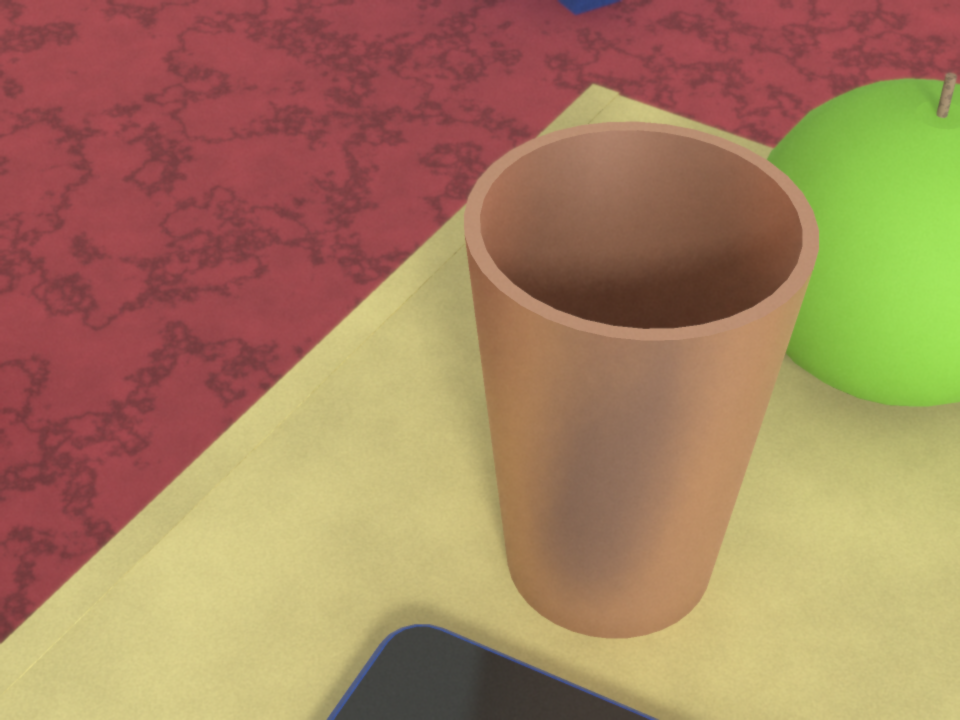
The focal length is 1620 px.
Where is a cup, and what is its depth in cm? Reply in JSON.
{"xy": [627, 404], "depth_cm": 28.7}
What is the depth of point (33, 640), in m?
0.34
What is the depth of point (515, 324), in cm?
28.6
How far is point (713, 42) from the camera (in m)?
2.60
